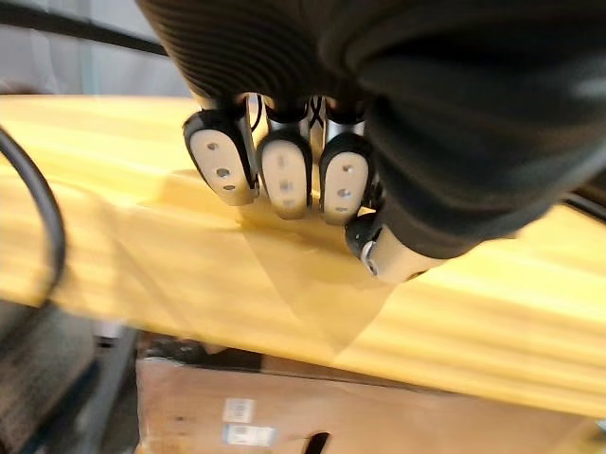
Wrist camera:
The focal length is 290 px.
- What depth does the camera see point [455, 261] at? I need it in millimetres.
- 146 mm
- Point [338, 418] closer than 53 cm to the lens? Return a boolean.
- true
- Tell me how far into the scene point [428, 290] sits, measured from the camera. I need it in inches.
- 5.7 in
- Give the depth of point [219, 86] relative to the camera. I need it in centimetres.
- 7.6 cm
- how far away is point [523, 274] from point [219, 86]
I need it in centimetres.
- 16.3 cm
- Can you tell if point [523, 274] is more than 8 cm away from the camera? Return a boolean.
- true
